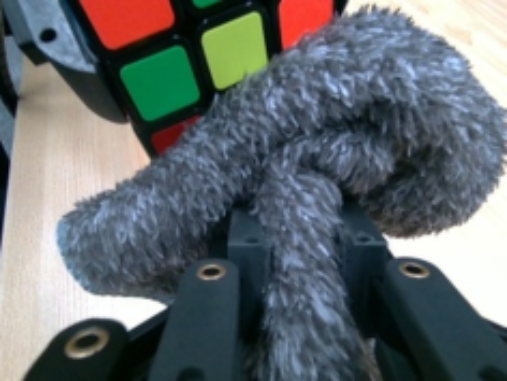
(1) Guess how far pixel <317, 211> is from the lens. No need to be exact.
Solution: approx. 8 cm
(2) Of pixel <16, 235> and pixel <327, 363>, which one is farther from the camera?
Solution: pixel <16, 235>
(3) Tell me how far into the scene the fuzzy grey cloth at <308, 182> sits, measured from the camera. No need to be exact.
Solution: approx. 8 cm
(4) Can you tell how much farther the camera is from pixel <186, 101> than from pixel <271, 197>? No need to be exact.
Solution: approx. 4 cm
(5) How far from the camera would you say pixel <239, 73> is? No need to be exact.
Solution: approx. 12 cm
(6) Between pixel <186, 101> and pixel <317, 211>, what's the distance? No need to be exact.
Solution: approx. 7 cm
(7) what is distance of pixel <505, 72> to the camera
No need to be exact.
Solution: approx. 31 cm
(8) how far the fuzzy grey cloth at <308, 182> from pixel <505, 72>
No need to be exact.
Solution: approx. 33 cm
